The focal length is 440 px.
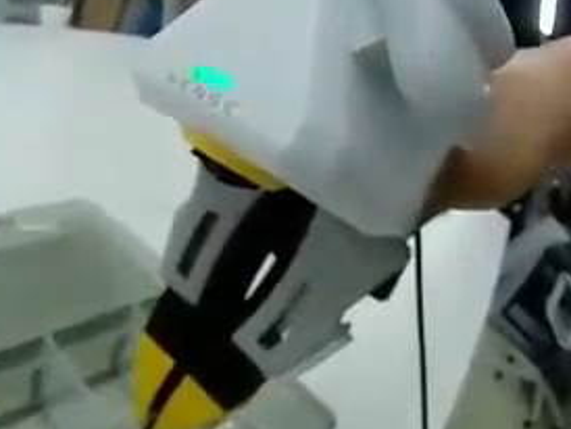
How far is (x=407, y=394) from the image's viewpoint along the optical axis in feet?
1.158

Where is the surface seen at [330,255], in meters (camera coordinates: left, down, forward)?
(-0.014, 0.012, 0.139)

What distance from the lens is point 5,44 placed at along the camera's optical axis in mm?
717

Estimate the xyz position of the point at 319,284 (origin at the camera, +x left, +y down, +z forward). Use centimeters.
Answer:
(-1.1, 2.2, 14.0)

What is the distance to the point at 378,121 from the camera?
0.322 feet

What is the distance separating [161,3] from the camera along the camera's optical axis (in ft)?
4.635

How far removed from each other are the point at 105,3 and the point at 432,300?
4.136 m

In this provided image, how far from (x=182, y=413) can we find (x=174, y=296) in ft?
0.154

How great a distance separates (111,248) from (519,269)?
297.1cm

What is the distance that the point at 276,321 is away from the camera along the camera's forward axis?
14.4cm

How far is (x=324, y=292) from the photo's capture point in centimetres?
14.0

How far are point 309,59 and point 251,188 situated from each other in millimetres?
62

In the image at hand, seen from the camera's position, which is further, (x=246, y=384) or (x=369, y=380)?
(x=369, y=380)

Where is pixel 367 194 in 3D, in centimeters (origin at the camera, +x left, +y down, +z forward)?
(-1.9, -0.5, 10.0)

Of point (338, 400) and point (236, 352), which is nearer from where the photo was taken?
point (236, 352)

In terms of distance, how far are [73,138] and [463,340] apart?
20.29 inches

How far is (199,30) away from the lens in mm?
106

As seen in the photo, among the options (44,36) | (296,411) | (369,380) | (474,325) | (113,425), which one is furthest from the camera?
(44,36)

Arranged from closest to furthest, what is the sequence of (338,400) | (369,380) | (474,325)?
(338,400) < (369,380) < (474,325)

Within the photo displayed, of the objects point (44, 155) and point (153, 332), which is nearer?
point (153, 332)

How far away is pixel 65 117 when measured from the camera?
1.641 feet

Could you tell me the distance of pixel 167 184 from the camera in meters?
0.458
